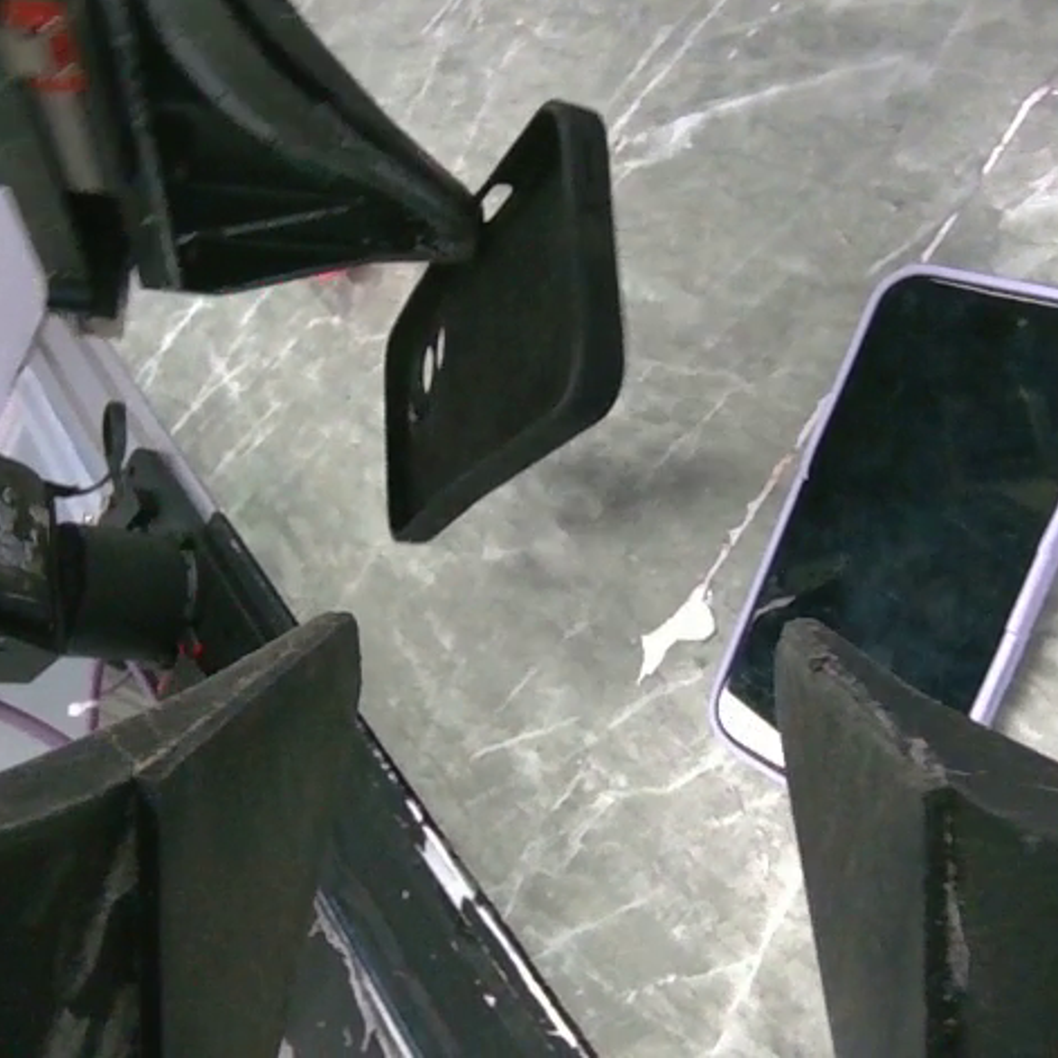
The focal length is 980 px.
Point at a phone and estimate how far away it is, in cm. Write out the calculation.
Pixel: (982, 394)
Opposite edges: (801, 476), (1049, 583)
Size in the image = √((1049 − 801)² + (583 − 476)²) = 270 px
True size ≈ 7.4 cm
Depth = focal length × true size ÷ size in the image = 980 × 7.4 ÷ 270 = 26.9 cm
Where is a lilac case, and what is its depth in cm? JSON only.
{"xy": [1027, 293], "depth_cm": 25.6}
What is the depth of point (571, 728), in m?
0.338
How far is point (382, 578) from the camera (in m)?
0.411
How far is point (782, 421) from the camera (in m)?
0.308
